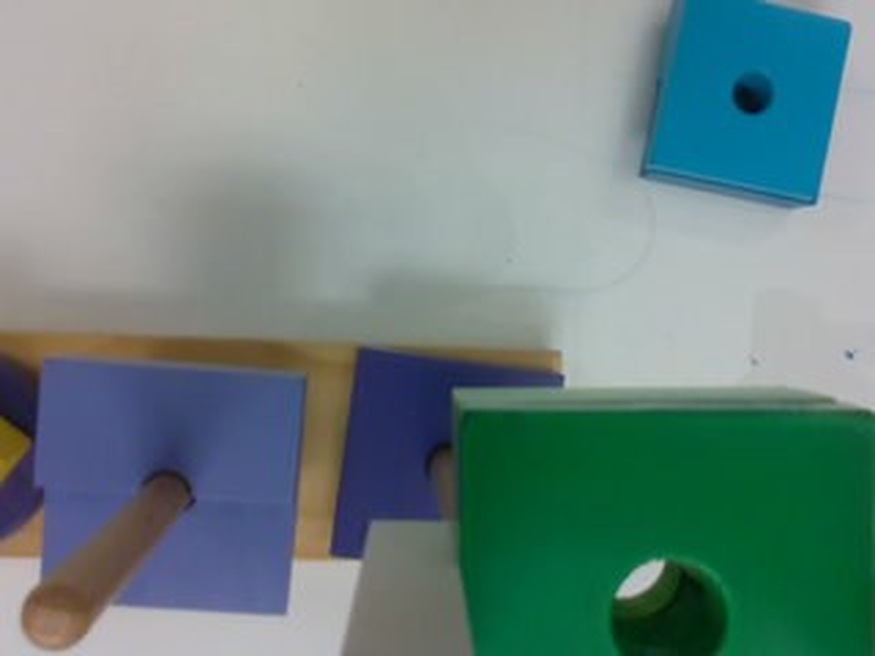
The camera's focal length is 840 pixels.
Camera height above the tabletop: 34.9 centimetres.
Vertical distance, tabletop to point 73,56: 0.0 centimetres.
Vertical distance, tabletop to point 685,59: 2.4 centimetres.
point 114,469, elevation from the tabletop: 9.0 centimetres.
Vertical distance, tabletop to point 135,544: 14.4 centimetres.
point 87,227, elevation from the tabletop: 0.0 centimetres.
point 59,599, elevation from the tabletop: 18.1 centimetres.
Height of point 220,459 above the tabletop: 8.9 centimetres.
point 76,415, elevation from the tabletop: 9.1 centimetres.
